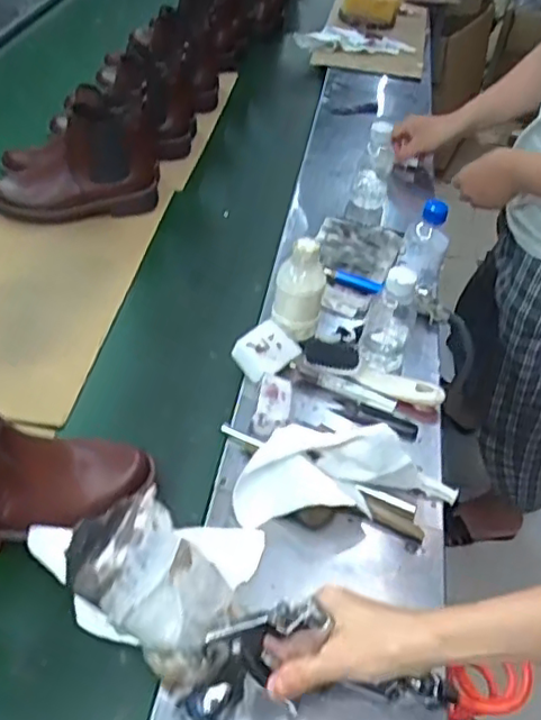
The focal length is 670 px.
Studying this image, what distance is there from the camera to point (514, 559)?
152.8cm

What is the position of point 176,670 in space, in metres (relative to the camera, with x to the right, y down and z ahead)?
(-0.074, 0.243, 0.526)

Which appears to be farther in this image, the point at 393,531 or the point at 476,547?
the point at 476,547

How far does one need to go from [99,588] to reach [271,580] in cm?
18.3

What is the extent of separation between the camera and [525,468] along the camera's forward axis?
4.248 feet

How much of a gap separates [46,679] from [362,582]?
297 mm

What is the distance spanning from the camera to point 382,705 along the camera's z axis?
1.813ft

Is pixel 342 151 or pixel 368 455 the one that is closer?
pixel 368 455

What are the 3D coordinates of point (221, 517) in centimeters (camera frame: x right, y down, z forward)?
(-4.9, 15.4, 65.4)

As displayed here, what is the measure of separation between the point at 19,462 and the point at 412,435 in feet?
1.351

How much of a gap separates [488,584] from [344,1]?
1560mm

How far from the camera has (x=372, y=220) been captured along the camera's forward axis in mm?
1037

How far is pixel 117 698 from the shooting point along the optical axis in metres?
0.554

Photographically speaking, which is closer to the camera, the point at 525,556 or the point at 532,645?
the point at 532,645

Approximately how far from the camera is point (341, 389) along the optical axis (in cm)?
76.8

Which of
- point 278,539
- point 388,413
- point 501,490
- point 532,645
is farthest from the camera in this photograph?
point 501,490

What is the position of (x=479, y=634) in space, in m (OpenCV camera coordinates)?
(0.139, 0.182, 0.448)

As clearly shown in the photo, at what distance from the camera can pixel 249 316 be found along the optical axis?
2.977ft

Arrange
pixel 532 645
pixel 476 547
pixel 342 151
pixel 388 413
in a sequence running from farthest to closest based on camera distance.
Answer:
1. pixel 476 547
2. pixel 342 151
3. pixel 388 413
4. pixel 532 645

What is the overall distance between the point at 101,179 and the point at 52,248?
134 mm

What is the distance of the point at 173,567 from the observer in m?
0.502

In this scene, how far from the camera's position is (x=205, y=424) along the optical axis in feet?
2.551

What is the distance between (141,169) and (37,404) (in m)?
0.435
